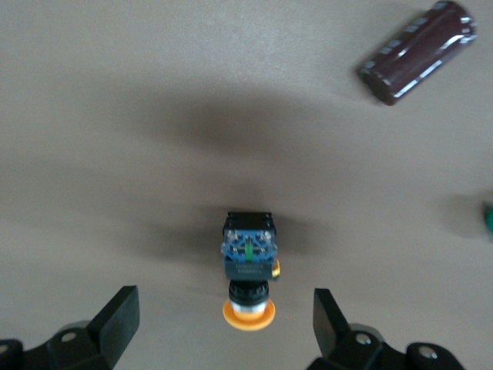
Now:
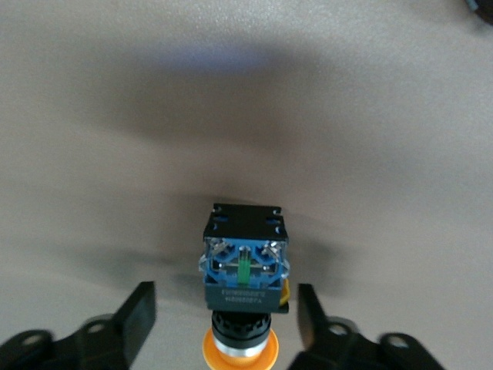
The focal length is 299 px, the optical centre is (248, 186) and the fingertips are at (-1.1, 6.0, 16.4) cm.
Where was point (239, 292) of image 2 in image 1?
[247, 266]
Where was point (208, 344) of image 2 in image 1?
[226, 306]
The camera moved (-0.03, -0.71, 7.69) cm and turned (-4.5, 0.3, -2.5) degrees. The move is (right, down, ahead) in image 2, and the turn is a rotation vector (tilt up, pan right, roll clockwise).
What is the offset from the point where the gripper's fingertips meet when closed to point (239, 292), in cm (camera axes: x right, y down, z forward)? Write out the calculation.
In image 1: (247, 266)
Lens distortion: small
Corrected for the turn = (247, 266) rotated by (4.5, -0.3, 2.5) degrees = (243, 241)
Shift in y = 241 - 292 = -51 px
Pixels from centre = 241 - 186 = 55 px
Depth = (focal length * move down - pixels from centre * move ahead) / shift = (299 * (-0.71) - 55 * 7.69) / (-51) = (-212.29 - 422.95) / (-51) = -635.24 / (-51) = 12.5 cm
Right of the camera = (x - centre x) * depth / focal length = (239 - 248) * 12.5 / 299 = -0.4 cm
Down from the camera = (y - centre y) * depth / focal length = (292 - 186) * 12.5 / 299 = 4.4 cm
Offset = (right, down, depth) - fingertips = (-0.4, 4.4, 12.5) - (-1.1, 6.0, 16.4) = (0.7, -1.6, -3.9) cm
Between the fingers? no
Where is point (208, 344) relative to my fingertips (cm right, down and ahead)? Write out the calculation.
In image 1: (226, 306)
Lens distortion: small
Corrected for the turn = (226, 306) rotated by (4.5, -0.3, 2.5) degrees = (220, 279)
Shift in y = 279 - 344 = -65 px
Pixels from centre = 279 - 186 = 93 px
Depth = (focal length * move down - pixels from centre * move ahead) / shift = (299 * (-0.71) - 93 * 7.69) / (-65) = (-212.29 - 715.17) / (-65) = -927.46 / (-65) = 14.3 cm
Right of the camera = (x - centre x) * depth / focal length = (208 - 248) * 14.3 / 299 = -1.9 cm
Down from the camera = (y - centre y) * depth / focal length = (344 - 186) * 14.3 / 299 = 7.6 cm
Offset = (right, down, depth) - fingertips = (-1.9, 7.6, 14.3) - (-1.1, 6.0, 16.4) = (-0.8, 1.6, -2.1) cm
Between the fingers? maybe
